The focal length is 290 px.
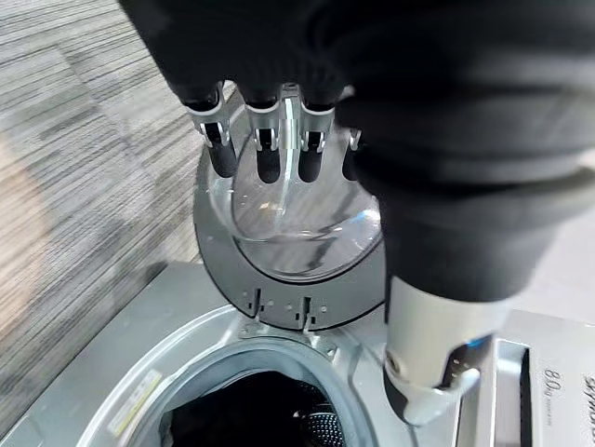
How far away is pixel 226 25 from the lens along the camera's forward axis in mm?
62

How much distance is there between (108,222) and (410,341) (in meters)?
0.691

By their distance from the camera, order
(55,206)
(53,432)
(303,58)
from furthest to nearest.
(55,206) → (53,432) → (303,58)

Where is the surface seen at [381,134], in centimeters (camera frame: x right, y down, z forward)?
(1.7, -2.3, 6.2)

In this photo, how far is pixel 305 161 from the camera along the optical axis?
16.7 centimetres

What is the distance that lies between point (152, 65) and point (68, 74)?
0.609 feet

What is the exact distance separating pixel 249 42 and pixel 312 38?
0.015m

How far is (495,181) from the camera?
0.181ft

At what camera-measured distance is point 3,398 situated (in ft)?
1.607

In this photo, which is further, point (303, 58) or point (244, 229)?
point (244, 229)

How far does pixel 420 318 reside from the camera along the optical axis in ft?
0.279

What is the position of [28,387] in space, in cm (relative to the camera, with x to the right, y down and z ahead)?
(-49.3, 26.5, 51.9)

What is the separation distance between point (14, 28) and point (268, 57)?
0.696 m

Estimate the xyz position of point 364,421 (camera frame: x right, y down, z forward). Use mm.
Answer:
(71, 203, 327)

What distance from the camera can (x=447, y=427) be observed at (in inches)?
11.61

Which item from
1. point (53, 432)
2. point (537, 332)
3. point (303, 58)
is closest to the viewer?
point (303, 58)

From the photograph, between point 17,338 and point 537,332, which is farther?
point 17,338

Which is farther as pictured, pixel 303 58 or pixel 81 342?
pixel 81 342

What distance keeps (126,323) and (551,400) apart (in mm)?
673

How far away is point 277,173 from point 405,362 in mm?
145

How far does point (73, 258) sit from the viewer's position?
1.871 ft

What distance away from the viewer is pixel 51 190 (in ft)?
1.754

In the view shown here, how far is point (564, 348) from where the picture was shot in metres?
0.314
